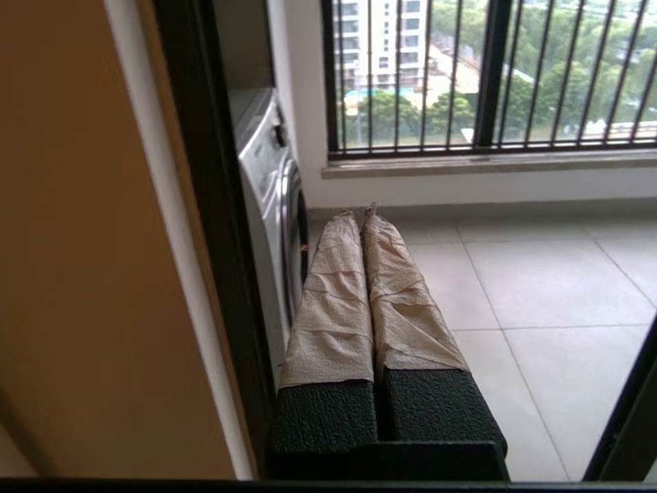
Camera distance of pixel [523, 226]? around 2.20 meters
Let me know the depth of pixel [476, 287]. around 1.85 meters
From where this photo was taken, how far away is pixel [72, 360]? around 0.40 meters
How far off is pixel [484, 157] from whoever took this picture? around 2.25 meters
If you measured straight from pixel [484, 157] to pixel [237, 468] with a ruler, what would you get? around 2.04 meters
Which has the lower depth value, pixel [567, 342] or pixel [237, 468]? pixel [237, 468]
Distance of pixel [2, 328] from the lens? around 0.38 meters
